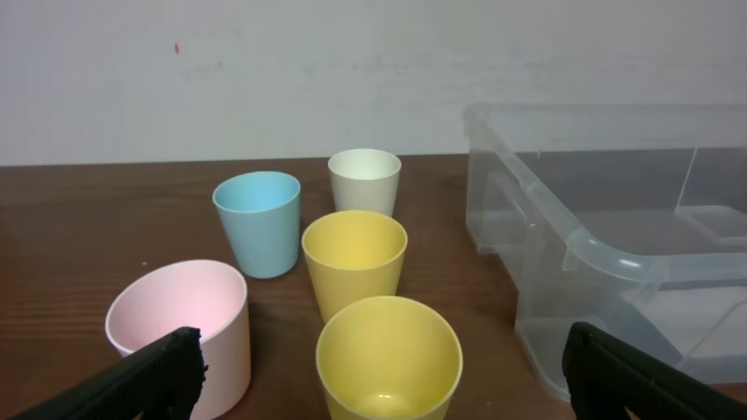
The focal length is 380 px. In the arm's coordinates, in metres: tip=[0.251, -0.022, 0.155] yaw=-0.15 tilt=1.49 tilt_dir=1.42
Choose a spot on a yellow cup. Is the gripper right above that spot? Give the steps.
Yellow cup: pixel (354, 240)
Going straight down, the gripper lands: below the image
Offset right in the image ≈ -0.013 m
Offset up in the image ≈ 0.195 m
Image right, in the arm's axes = (cos(yaw), sin(yaw)) = (cos(-0.15), sin(-0.15)) = (0.989, -0.149)
Image up, in the arm's axes = (-sin(yaw), cos(yaw)) = (0.149, 0.989)
Move = offset right × image right + offset up × image up = -0.013 × (0.989, -0.149) + 0.195 × (0.149, 0.989) = (0.016, 0.195) m
New position = tip + move = (0.251, -0.022) + (0.016, 0.195) = (0.267, 0.173) m
Length of the move = √(0.016² + 0.195²) = 0.196 m
Lined up (within 0.02 m)? 0.196 ≥ 0.02, so no
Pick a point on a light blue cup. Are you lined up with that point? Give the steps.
Light blue cup: pixel (255, 198)
Going straight down, the gripper lands: below the image
Offset right in the image ≈ -0.111 m
Offset up in the image ≈ 0.253 m
Image right, in the arm's axes = (cos(yaw), sin(yaw)) = (cos(-0.15), sin(-0.15)) = (0.989, -0.149)
Image up, in the arm's axes = (-sin(yaw), cos(yaw)) = (0.149, 0.989)
Move = offset right × image right + offset up × image up = -0.111 × (0.989, -0.149) + 0.253 × (0.149, 0.989) = (-0.072, 0.267) m
New position = tip + move = (0.251, -0.022) + (-0.072, 0.267) = (0.179, 0.245) m
Length of the move = √((-0.072)² + 0.267²) = 0.277 m
Lined up (within 0.02 m)? 0.277 ≥ 0.02, so no
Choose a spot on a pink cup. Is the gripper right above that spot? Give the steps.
Pink cup: pixel (190, 293)
Going straight down, the gripper lands: below the image
Offset right in the image ≈ -0.122 m
Offset up in the image ≈ 0.128 m
Image right, in the arm's axes = (cos(yaw), sin(yaw)) = (cos(-0.15), sin(-0.15)) = (0.989, -0.149)
Image up, in the arm's axes = (-sin(yaw), cos(yaw)) = (0.149, 0.989)
Move = offset right × image right + offset up × image up = -0.122 × (0.989, -0.149) + 0.128 × (0.149, 0.989) = (-0.102, 0.145) m
New position = tip + move = (0.251, -0.022) + (-0.102, 0.145) = (0.149, 0.123) m
Length of the move = √((-0.102)² + 0.145²) = 0.177 m
Lined up (within 0.02 m)? 0.177 ≥ 0.02, so no
